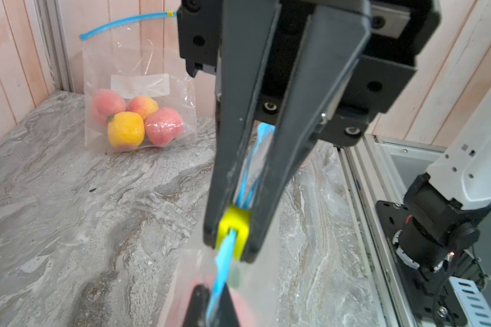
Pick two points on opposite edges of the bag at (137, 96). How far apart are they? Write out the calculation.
Real size ≈ 28.0 cm
Edge pixels: (130, 17), (142, 147)
Apparent size = √((142 - 130)² + (147 - 17)²) = 131 px
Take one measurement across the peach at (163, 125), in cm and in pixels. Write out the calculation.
Real size ≈ 7.3 cm
Edge pixels: (148, 138), (179, 114)
Apparent size = √((179 - 148)² + (138 - 114)²) = 39 px
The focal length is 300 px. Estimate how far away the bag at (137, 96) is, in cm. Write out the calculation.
Depth = focal length · real size / apparent size = 300 · 28.0 / 131 = 64.1 cm
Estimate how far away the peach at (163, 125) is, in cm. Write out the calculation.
Depth = focal length · real size / apparent size = 300 · 7.3 / 39 = 56.2 cm
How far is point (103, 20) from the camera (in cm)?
68.2
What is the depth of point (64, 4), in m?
0.67
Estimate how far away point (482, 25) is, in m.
0.59
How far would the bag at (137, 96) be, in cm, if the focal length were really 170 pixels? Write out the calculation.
Depth = focal length · real size / apparent size = 170 · 28.0 / 131 = 36.3 cm
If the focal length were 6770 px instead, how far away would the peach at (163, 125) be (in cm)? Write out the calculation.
Depth = focal length · real size / apparent size = 6770 · 7.3 / 39 = 1267.2 cm
